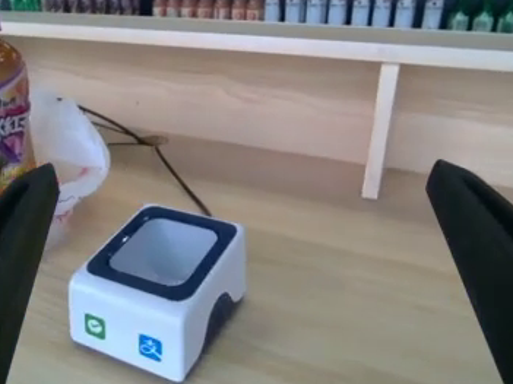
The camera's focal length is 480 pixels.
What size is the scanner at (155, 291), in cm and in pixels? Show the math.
Physical size ≈ 12.5 cm
Opposite edges: (127, 362), (187, 212)
Size in pixels = √((187 − 127)² + (362 − 212)²) = 162 px
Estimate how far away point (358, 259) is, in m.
0.450
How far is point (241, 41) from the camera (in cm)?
55.1
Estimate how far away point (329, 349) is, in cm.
35.0
